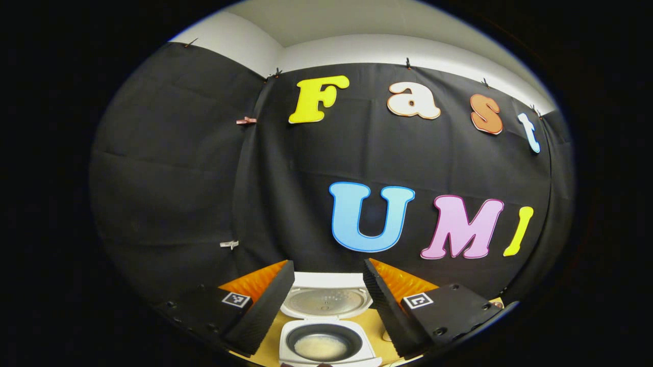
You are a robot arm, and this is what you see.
measured depth of the spot at pixel column 301, row 234 - 66 cm
camera range to the spot at pixel column 320, row 205 - 66 cm
sensor-to-spot at pixel column 363, row 179 distance - 61 cm
the spot at pixel column 187, row 182 depth estimate - 51 cm
